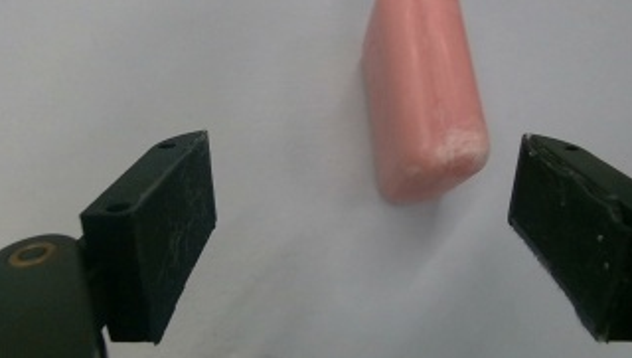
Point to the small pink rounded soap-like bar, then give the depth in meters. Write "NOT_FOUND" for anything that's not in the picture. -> (x=423, y=82), 0.138 m
